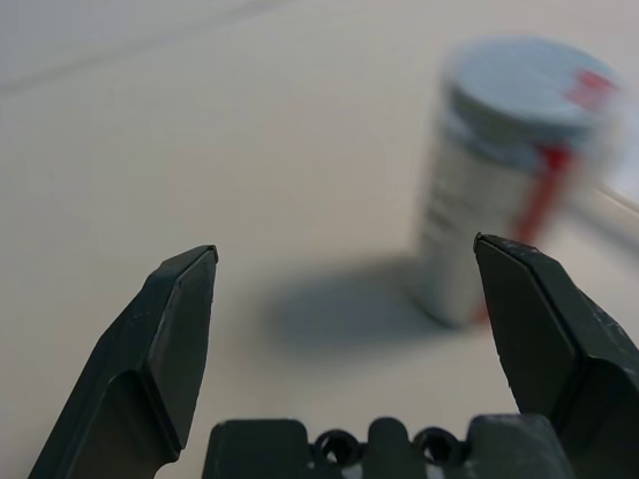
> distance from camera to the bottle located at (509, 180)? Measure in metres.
Approximately 0.144 m
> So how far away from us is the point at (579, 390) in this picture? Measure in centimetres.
Approximately 7.9 cm
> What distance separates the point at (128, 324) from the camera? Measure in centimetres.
Approximately 8.6 cm
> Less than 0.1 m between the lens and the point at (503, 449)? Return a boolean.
True
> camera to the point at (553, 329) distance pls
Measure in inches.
Approximately 3.3 in
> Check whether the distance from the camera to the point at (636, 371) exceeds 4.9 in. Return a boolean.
False
